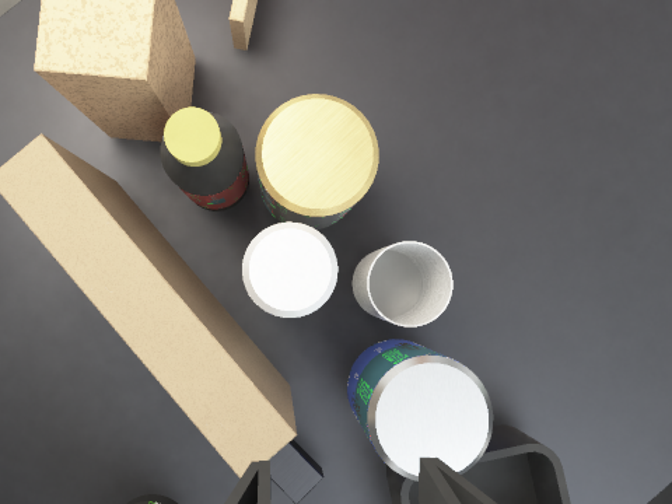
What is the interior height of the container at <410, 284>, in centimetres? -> 7.7
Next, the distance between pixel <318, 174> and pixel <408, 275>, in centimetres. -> 14.3
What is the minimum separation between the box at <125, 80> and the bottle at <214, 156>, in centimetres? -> 1.0
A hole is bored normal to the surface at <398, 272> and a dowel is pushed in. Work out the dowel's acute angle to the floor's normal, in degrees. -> 0
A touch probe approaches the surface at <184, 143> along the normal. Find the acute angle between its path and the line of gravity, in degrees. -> 0
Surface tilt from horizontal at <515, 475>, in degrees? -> 0
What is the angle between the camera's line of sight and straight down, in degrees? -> 6
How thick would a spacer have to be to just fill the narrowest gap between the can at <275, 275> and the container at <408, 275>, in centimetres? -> 2.4
